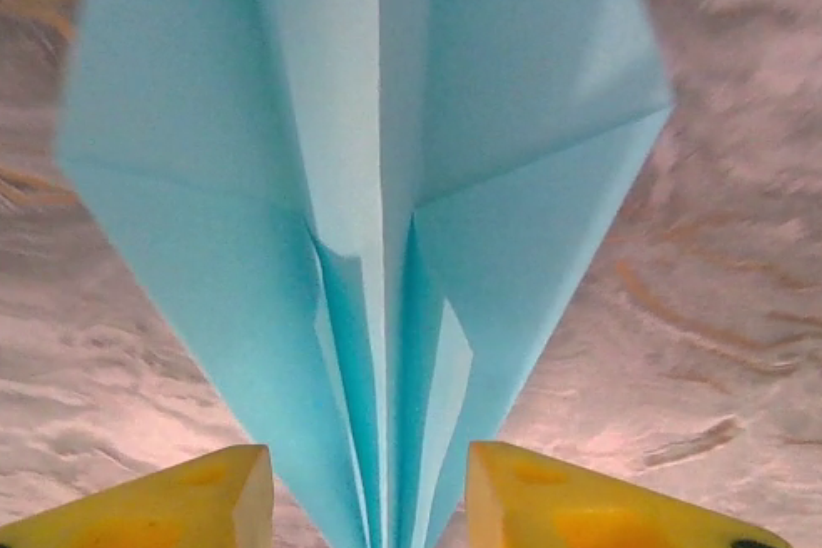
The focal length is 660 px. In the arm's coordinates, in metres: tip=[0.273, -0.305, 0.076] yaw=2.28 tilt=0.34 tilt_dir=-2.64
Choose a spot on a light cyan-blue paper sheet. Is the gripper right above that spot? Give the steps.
Light cyan-blue paper sheet: at (291, 189)
Where the gripper would land: (352, 387)
Error right in the image ~ -0.011 m
Error up in the image ~ 0.039 m
Image right, in the arm's axes = (cos(yaw), sin(yaw)) = (cos(2.28), sin(2.28)) = (-0.651, 0.759)
Image up, in the arm's axes = (-sin(yaw), cos(yaw)) = (-0.759, -0.651)
Move = error right * image right + error up * image up = -0.011 * (-0.651, 0.759) + 0.039 * (-0.759, -0.651) = (-0.022, -0.034) m
Target = tip + move = (0.273, -0.305) + (-0.022, -0.034) = (0.251, -0.339) m
Distance to move = sqrt((-0.022)**2 + (-0.034)**2) = 0.040 m
Lined up (within 0.02 m)? 0.040 >= 0.02, so no
